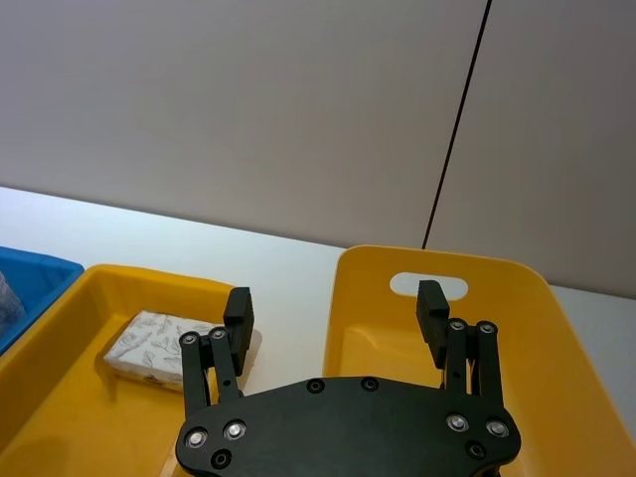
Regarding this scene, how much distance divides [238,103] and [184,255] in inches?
8.45

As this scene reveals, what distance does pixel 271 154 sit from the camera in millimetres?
513

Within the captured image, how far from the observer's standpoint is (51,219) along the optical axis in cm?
56.9

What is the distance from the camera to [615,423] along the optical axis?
26.5 centimetres

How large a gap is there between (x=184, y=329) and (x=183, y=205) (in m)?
0.258

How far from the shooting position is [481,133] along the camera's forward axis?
45.0 cm

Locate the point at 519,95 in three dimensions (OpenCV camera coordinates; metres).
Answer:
(0.216, -0.154, 0.419)

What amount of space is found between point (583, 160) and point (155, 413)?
0.527 m

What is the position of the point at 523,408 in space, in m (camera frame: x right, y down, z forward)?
(0.196, 0.165, 0.373)

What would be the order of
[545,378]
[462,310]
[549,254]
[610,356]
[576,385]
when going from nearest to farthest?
[576,385] < [545,378] < [462,310] < [610,356] < [549,254]

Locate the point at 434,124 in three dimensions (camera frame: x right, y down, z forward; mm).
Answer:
(134, -132, 454)

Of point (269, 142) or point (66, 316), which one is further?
point (269, 142)

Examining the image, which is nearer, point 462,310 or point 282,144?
point 462,310

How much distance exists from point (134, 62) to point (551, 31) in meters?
0.459

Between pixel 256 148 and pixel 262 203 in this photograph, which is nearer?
pixel 256 148

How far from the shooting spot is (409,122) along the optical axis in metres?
0.457

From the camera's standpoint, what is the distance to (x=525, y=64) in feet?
1.312

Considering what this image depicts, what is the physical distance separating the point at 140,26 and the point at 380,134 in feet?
0.993

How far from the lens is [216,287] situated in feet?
1.275

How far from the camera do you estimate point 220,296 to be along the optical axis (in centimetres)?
38.8

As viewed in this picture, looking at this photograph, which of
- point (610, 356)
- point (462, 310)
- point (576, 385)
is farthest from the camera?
point (610, 356)

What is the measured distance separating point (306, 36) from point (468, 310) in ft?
1.137

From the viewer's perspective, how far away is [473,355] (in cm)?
14.9
